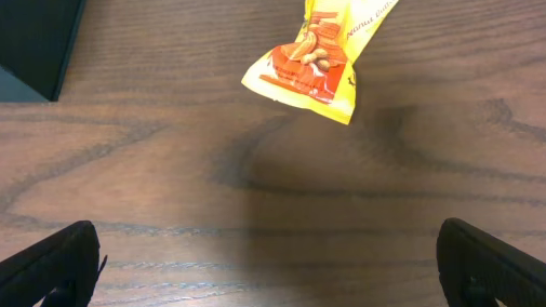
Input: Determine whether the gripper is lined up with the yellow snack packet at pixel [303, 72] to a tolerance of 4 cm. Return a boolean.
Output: True
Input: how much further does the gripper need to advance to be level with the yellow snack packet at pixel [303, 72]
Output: Approx. 12 cm
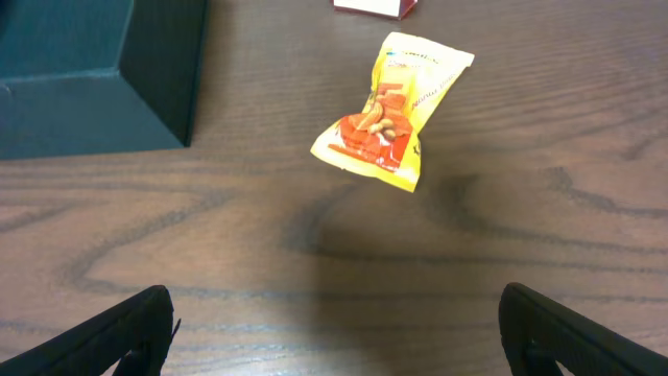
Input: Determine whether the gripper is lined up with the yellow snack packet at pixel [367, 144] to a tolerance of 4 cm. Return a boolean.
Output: True
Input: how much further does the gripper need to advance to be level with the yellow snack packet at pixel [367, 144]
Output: Approx. 12 cm
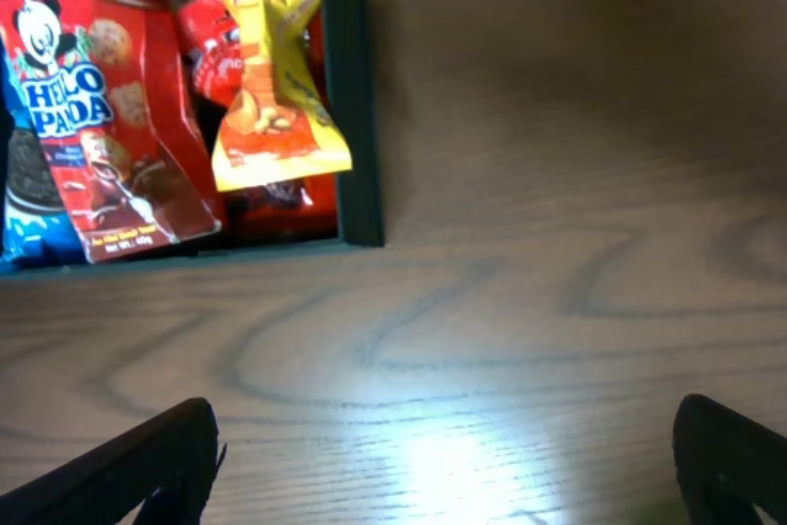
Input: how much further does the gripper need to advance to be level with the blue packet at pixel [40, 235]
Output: Approx. 15 cm
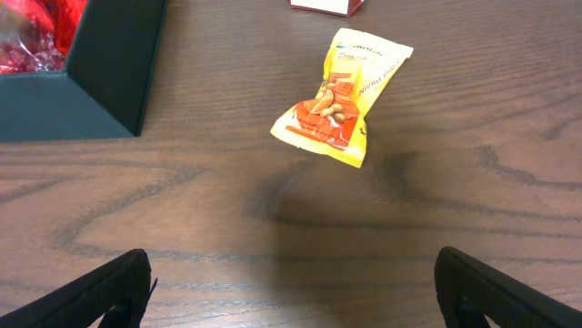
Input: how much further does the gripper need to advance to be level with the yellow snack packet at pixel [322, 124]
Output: Approx. 12 cm
